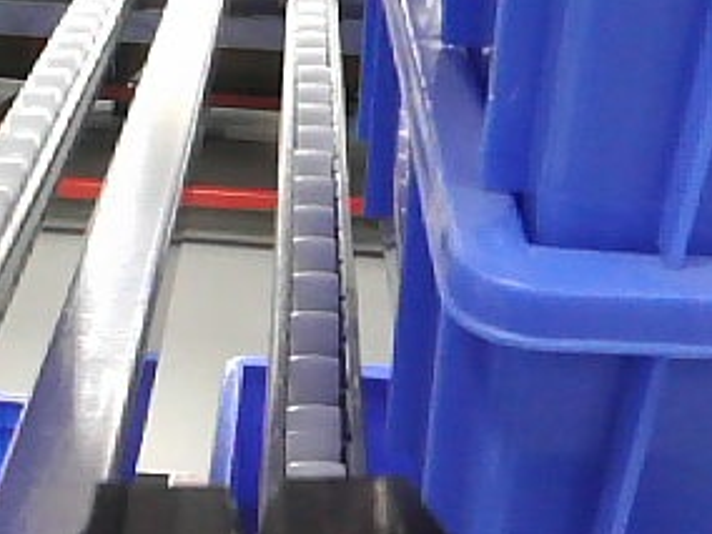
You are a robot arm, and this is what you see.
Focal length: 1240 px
Query: Which is the far one, pixel 445,134 or pixel 582,76?
Result: Pixel 445,134 is further.
Query: Between pixel 289,382 and pixel 577,404, which is further from where the shot was taken?
Result: I think pixel 289,382.
Query: Depth estimate for pixel 18,470, please. (in centimetres) No need to be exact.
Result: It's about 41 cm away.
Query: Estimate depth: pixel 455,487. (in centimetres) No need to be exact.
Result: It's roughly 30 cm from the lens.
Query: Please determine how far apart pixel 455,487 and pixel 18,470 are. (in centimetres) No need to be exact.
Result: 17 cm
Query: What distance separates pixel 297,189 from the camera in centimetres? No need to be exact.
Result: That's 70 cm.
